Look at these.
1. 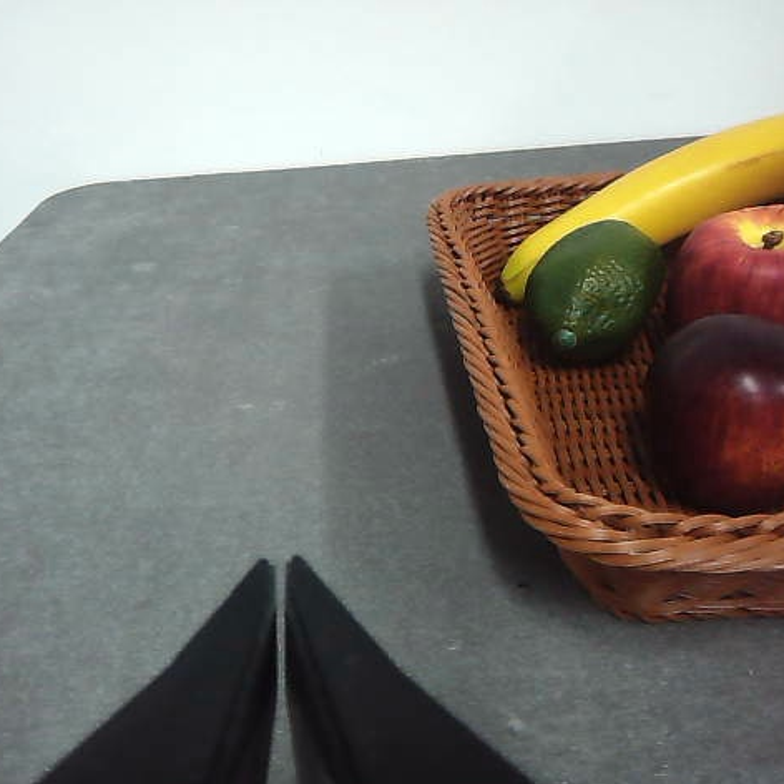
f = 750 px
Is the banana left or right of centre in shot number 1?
right
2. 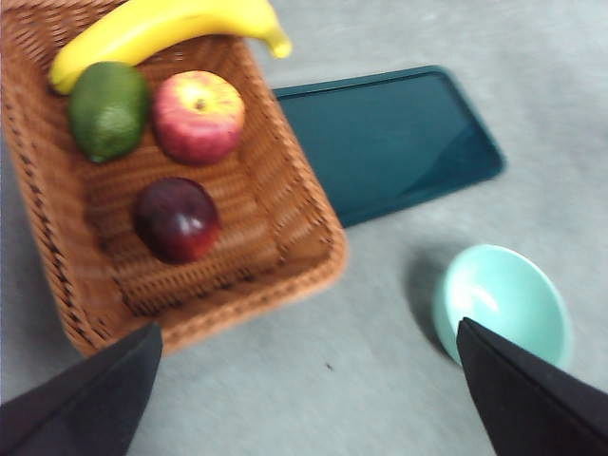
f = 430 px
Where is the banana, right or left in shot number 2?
left
